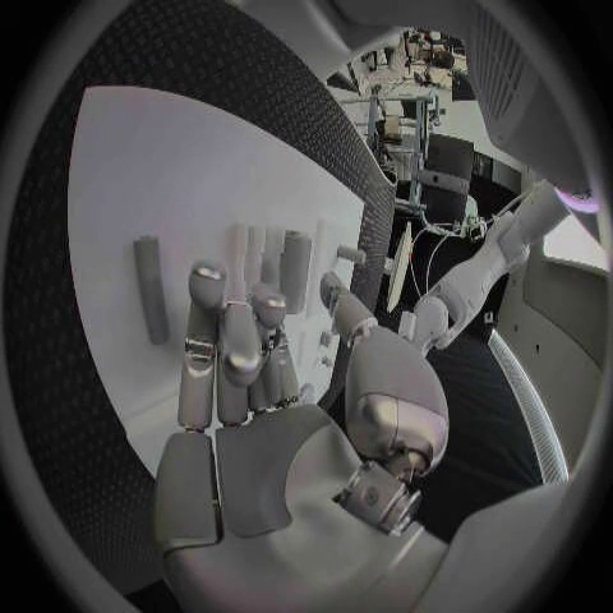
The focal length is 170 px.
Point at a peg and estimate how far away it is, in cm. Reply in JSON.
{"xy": [296, 271], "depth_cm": 15.0}
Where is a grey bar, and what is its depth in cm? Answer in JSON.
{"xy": [152, 289], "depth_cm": 7.2}
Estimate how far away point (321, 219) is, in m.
0.20
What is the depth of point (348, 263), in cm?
31.0
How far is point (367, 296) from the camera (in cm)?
52.1
